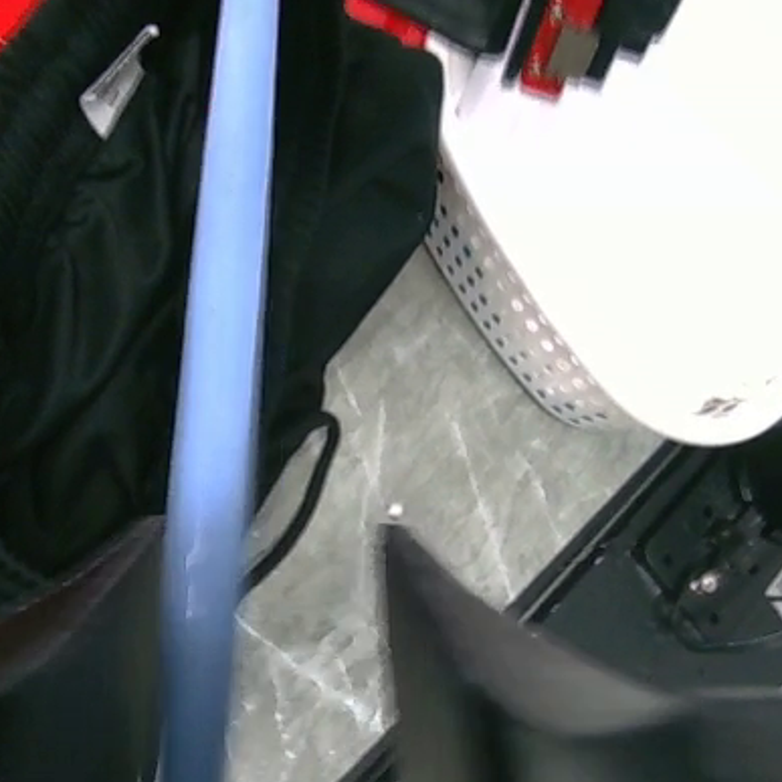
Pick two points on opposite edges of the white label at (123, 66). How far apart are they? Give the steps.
Actual size ≈ 4.0 cm
Endpoints: (90, 123), (147, 25)
Size in pixels = sqrt((147 - 90)^2 + (123 - 25)^2) = 113 px
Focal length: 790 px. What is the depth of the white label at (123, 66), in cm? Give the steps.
Distance from the camera = focal length * actual size / size in pixels = 790 * 4.0 / 113 = 28.0 cm
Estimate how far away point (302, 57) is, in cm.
26.4
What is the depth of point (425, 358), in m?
0.40
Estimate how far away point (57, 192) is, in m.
0.27
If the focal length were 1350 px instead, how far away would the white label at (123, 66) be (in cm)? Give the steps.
Distance from the camera = focal length * actual size / size in pixels = 1350 * 4.0 / 113 = 47.8 cm
